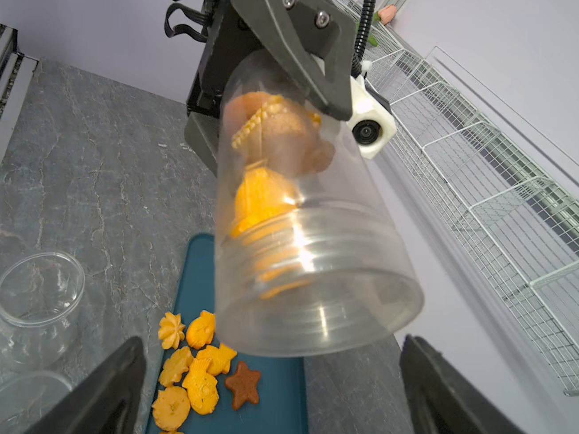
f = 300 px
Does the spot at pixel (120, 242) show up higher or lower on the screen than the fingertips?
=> In the frame, the spot at pixel (120, 242) appears higher than the fingertips.
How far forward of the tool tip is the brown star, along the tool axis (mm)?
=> 183 millimetres or so.
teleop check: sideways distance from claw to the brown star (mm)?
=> 43 millimetres to the left, approximately.
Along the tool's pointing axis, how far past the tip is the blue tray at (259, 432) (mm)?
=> 151 millimetres more.
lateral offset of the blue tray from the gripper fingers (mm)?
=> Close to 19 millimetres to the left.
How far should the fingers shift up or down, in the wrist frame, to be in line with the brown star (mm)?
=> Moving 303 millimetres down aligns it.
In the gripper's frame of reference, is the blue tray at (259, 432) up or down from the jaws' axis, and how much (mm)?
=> Shift 349 millimetres down.
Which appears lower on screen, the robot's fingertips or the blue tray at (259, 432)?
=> The blue tray at (259, 432) is lower in the photo.
